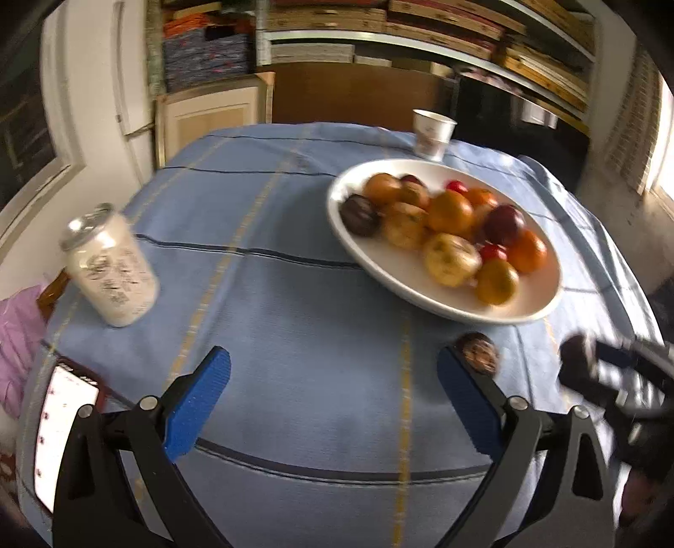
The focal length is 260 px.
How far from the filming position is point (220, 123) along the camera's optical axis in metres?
1.015

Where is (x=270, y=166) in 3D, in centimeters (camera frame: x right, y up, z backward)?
(-9.4, 16.7, -35.6)

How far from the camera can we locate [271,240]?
242 millimetres

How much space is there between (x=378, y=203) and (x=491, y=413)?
212mm

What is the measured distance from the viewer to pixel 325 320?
0.188m

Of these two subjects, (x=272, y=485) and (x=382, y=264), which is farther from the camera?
(x=382, y=264)

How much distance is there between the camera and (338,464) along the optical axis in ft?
0.398

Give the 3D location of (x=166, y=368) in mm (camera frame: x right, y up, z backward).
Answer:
(-120, -65, -150)

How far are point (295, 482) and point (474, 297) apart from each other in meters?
0.188

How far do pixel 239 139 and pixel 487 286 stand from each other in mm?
497

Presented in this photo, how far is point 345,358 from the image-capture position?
0.168 meters

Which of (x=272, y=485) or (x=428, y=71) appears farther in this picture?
(x=428, y=71)

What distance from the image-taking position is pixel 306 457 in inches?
4.86

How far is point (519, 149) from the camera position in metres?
0.950

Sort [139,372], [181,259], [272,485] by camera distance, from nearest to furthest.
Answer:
1. [272,485]
2. [139,372]
3. [181,259]

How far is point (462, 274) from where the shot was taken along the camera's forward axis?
17.6cm

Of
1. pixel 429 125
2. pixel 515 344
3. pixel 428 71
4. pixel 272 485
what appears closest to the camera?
pixel 272 485

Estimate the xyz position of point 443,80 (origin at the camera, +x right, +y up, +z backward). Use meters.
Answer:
(0.530, 0.944, -0.887)

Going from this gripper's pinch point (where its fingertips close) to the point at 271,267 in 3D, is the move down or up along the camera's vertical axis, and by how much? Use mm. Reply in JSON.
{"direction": "up", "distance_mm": 44}

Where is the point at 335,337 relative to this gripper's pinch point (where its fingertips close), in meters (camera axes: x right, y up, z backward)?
(0.002, -0.007, -0.048)

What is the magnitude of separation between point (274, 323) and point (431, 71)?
4.481 feet

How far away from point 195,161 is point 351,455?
45.7cm

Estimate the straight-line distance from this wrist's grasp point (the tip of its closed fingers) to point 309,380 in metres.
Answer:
0.043

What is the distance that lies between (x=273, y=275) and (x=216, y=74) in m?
1.424

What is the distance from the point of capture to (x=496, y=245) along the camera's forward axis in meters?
0.200

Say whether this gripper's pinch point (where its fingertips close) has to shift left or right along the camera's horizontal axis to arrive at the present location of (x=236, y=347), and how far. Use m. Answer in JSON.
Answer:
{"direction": "left", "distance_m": 0.068}

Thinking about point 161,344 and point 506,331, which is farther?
point 506,331
